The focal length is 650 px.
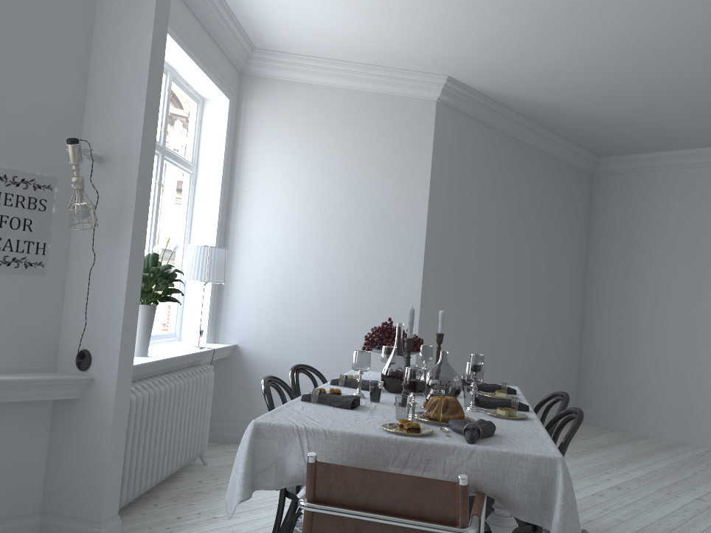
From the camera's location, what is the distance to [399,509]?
185 cm

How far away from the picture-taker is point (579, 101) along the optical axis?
6181 mm

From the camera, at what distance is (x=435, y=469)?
2.14 meters

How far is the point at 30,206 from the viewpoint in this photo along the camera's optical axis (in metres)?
2.97

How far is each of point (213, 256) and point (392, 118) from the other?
2150mm

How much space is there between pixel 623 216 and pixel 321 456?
6.92 meters

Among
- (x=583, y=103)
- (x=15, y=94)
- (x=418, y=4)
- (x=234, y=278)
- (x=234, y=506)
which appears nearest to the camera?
(x=234, y=506)

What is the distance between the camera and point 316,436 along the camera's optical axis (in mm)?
2211

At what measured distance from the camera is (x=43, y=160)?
118 inches

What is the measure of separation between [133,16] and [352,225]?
2.95 m

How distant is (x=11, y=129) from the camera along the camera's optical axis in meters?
2.91

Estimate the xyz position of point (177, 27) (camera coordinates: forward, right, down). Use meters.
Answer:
(4.23, -1.15, -1.54)

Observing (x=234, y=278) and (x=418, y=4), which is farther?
(x=234, y=278)

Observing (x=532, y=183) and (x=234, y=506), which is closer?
(x=234, y=506)

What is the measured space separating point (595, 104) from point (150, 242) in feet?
14.0

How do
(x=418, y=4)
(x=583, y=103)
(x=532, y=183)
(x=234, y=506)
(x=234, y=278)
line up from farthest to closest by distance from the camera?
(x=532, y=183), (x=583, y=103), (x=234, y=278), (x=418, y=4), (x=234, y=506)

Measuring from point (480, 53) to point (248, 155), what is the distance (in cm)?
211

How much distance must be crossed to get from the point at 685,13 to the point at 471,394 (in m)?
3.10

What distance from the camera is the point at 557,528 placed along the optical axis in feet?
6.58

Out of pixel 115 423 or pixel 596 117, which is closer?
pixel 115 423

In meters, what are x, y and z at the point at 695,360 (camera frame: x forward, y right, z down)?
(7.35, 3.84, 1.06)

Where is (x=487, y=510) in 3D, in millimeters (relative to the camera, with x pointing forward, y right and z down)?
(2770, 562, 1036)

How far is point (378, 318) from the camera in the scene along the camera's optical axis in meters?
5.77
